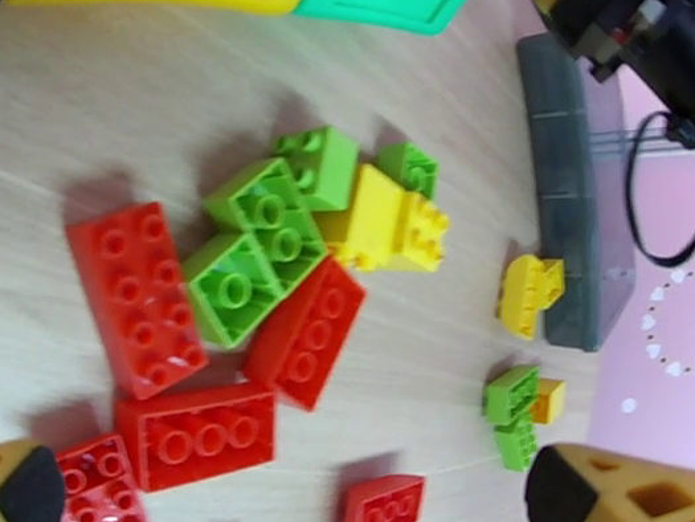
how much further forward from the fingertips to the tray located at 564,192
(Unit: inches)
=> 13.7
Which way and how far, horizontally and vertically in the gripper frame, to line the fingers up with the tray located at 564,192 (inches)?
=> right by 9.5 and down by 4.4
